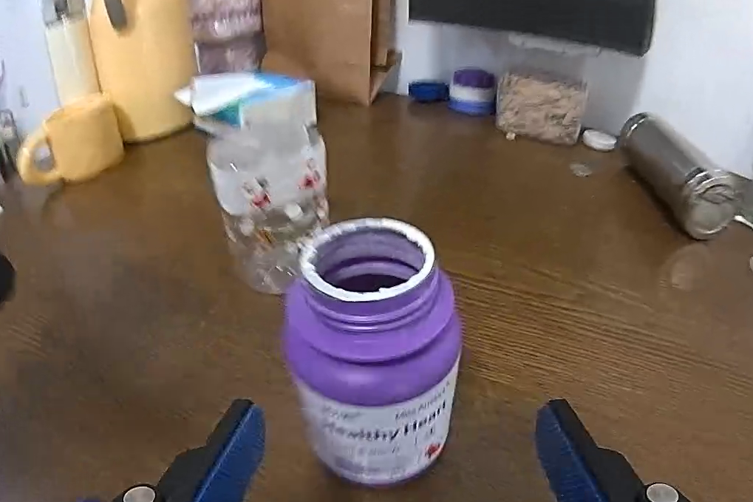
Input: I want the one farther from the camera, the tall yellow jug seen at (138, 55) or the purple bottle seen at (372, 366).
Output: the tall yellow jug
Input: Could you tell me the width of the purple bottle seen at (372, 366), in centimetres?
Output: 5.8 cm
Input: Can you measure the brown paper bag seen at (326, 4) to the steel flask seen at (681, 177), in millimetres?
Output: 468 mm
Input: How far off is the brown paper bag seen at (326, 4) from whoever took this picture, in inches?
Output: 20.0 in
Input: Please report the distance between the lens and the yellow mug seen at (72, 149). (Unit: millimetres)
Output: 402 mm
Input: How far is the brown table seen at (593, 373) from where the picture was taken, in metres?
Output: 0.227 m
